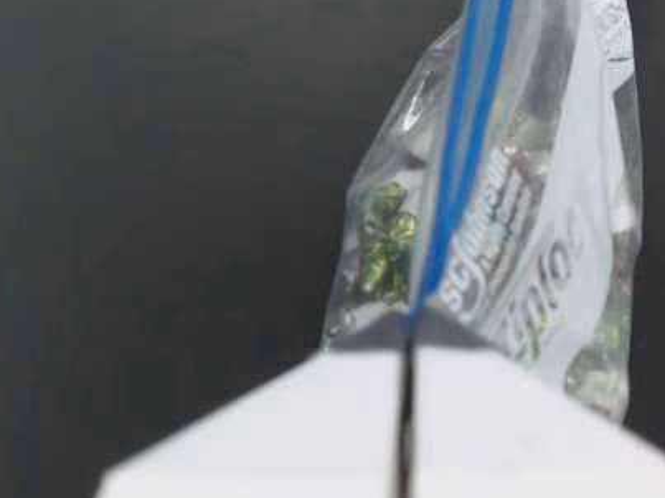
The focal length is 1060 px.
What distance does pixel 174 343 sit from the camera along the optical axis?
281mm

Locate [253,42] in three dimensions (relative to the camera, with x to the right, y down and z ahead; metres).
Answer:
(-0.025, -0.066, 0.337)

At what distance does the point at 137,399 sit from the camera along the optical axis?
0.896 ft

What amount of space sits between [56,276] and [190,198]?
0.043m

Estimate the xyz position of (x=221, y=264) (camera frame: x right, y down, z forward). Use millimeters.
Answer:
(-30, 4, 293)

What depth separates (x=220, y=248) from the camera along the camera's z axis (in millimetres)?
296

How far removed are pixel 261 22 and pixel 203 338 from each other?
0.114 m

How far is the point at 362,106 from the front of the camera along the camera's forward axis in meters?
0.322

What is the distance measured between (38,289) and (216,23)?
0.107m

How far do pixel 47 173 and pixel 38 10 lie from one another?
6.5cm

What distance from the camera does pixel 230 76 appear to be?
12.95 inches

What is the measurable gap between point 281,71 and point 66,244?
0.086 metres

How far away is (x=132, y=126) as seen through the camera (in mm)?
319

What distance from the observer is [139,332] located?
0.928ft

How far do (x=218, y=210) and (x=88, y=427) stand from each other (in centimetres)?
7.2

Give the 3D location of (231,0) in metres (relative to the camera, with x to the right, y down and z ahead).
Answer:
(-0.033, -0.081, 0.346)

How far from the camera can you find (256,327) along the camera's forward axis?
0.283 metres

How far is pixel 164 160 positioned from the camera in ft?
1.023
